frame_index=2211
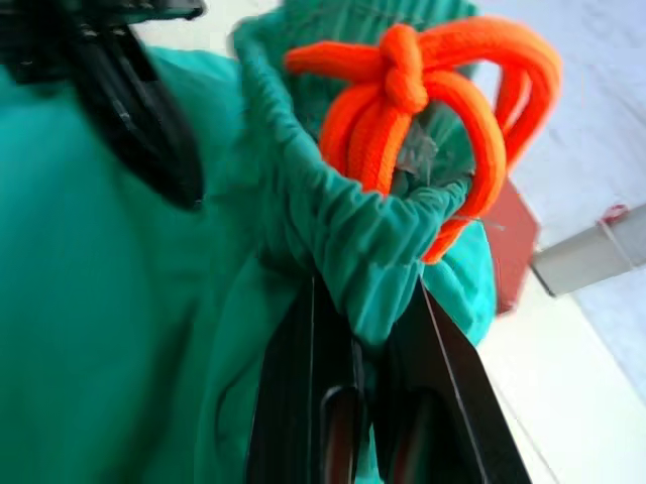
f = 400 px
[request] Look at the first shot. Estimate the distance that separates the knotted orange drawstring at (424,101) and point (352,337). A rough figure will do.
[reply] 44 millimetres
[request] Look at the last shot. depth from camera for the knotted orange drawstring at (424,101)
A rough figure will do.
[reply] 72 millimetres
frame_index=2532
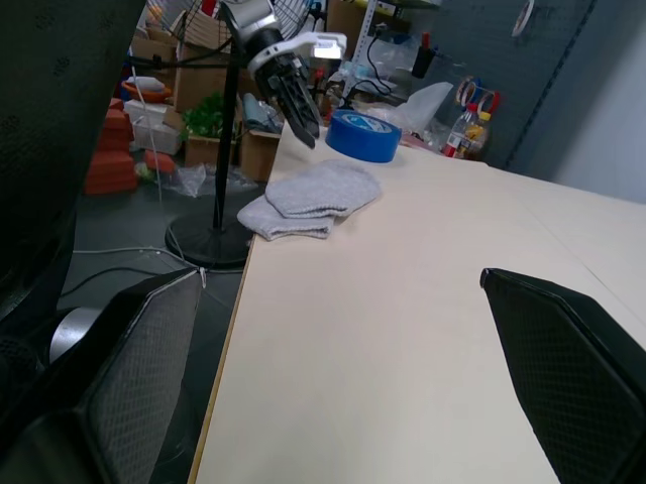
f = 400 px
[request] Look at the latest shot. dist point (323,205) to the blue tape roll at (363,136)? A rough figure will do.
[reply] 225 millimetres
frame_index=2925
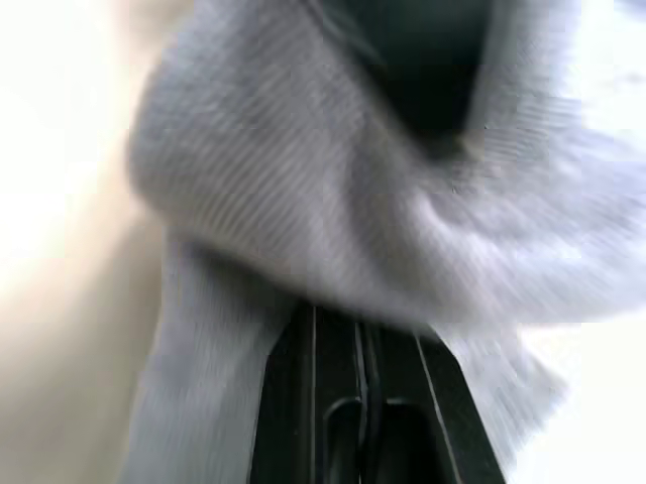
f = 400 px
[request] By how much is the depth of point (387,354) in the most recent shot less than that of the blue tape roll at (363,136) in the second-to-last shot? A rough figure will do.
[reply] 523 millimetres
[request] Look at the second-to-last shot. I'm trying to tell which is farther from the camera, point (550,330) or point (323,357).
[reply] Point (323,357)
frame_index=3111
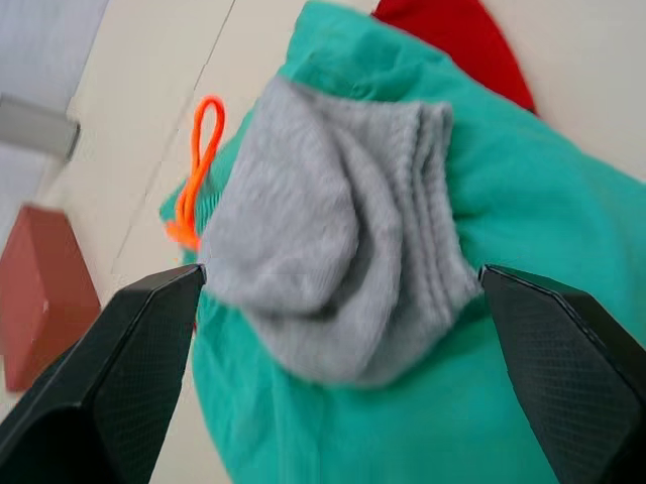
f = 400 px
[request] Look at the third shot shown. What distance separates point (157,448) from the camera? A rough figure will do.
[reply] 74 millimetres
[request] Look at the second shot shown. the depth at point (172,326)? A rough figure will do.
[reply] 82 millimetres
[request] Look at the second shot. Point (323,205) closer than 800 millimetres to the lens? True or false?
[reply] True
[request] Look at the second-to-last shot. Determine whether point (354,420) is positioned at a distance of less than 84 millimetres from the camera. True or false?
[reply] True
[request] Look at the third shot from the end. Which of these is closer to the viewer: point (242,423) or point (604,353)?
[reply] Point (604,353)
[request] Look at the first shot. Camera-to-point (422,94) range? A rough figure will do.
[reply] 71 millimetres
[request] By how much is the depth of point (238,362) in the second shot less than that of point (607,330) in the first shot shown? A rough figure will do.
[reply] 322 millimetres
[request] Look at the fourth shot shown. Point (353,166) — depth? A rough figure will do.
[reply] 124 millimetres
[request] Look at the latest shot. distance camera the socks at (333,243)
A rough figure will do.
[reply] 109 millimetres
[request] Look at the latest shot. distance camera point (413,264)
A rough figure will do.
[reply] 113 millimetres
